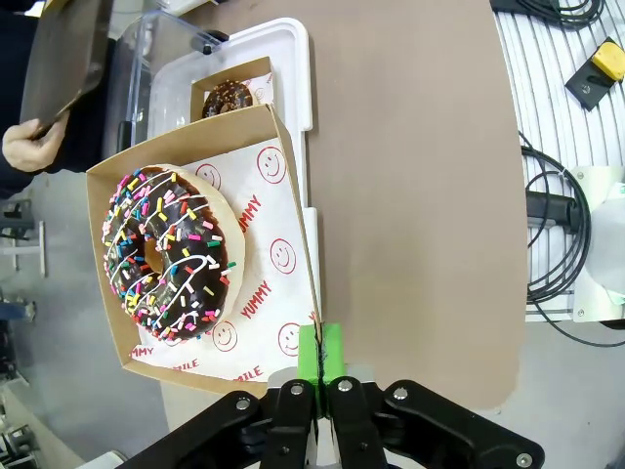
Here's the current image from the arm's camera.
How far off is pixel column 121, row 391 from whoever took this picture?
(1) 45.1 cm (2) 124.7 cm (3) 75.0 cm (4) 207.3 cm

(4)

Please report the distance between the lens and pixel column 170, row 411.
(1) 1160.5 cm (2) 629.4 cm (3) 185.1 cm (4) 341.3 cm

(3)

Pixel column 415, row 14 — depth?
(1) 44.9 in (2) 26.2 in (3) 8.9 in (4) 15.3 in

(4)

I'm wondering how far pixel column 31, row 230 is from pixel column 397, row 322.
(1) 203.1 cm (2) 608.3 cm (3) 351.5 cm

(3)

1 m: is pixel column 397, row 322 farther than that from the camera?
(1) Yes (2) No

(2)

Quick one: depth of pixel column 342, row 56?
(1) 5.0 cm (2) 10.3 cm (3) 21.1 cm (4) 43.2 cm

(4)

